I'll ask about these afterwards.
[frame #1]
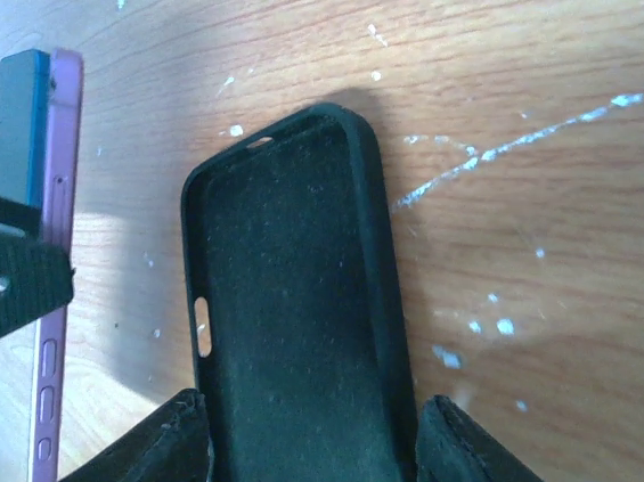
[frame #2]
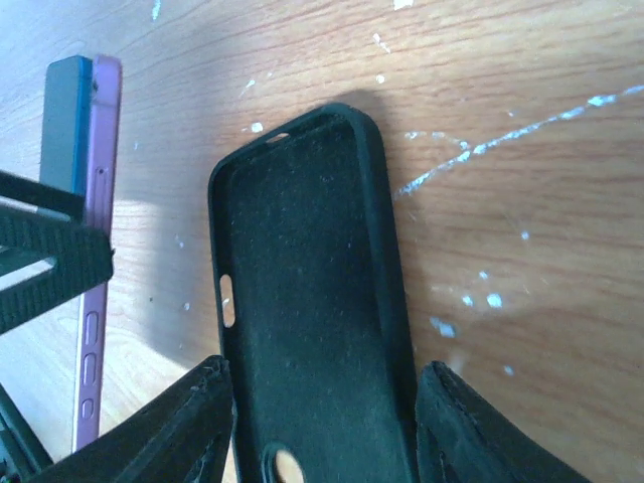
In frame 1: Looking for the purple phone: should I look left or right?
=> Left.
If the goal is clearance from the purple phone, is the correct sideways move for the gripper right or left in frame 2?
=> Right.
